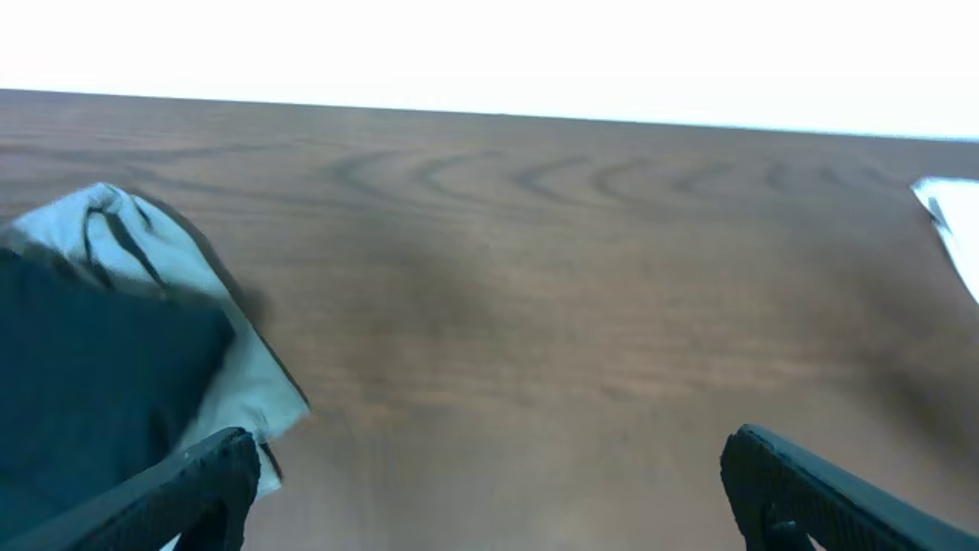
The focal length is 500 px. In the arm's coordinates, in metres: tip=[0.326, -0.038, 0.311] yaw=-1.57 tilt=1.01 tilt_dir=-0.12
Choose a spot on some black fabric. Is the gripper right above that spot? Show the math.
Black fabric: pixel (110, 357)
Going straight down, the gripper lands at: (407, 539)
Gap right in the image ~ -0.181 m
Gap up in the image ~ 0.082 m
Image right, in the arm's axes = (cos(yaw), sin(yaw)) = (cos(-1.57), sin(-1.57)) = (0.001, -1.000)
Image up, in the arm's axes = (-sin(yaw), cos(yaw)) = (1.000, 0.001)
Move = gap right * image right + gap up * image up = -0.181 * (0.001, -1.000) + 0.082 * (1.000, 0.001) = (0.082, 0.181) m
Target = tip + move = (0.326, -0.038) + (0.082, 0.181) = (0.408, 0.143) m
Length of the move = sqrt(0.082**2 + 0.181**2) = 0.199 m
Lined up (within 0.02 m)? 0.199 >= 0.02, so no
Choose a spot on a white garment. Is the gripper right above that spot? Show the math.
White garment: pixel (253, 400)
Going straight down, the gripper lands at: (407, 539)
Gap right in the image ~ -0.125 m
Gap up in the image ~ 0.090 m
Image right, in the arm's axes = (cos(yaw), sin(yaw)) = (cos(-1.57), sin(-1.57)) = (0.001, -1.000)
Image up, in the arm's axes = (-sin(yaw), cos(yaw)) = (1.000, 0.001)
Move = gap right * image right + gap up * image up = -0.125 * (0.001, -1.000) + 0.090 * (1.000, 0.001) = (0.090, 0.125) m
Target = tip + move = (0.326, -0.038) + (0.090, 0.125) = (0.416, 0.087) m
Length of the move = sqrt(0.090**2 + 0.125**2) = 0.154 m
Lined up (within 0.02 m)? 0.154 >= 0.02, so no
